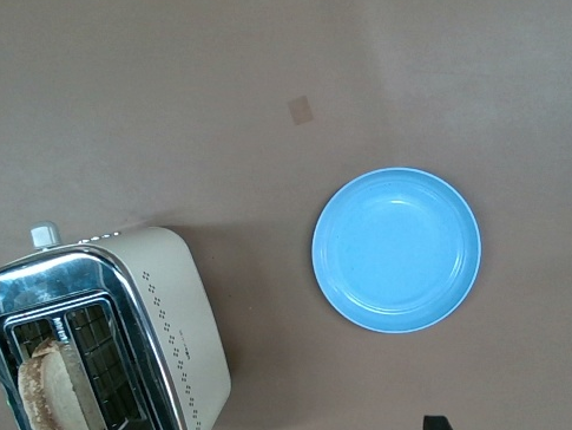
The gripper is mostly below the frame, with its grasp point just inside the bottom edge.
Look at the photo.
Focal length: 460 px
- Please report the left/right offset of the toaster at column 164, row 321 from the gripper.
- 13.9 centimeters left
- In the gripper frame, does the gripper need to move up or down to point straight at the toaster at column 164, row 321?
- down
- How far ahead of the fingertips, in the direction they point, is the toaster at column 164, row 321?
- 27.1 centimeters
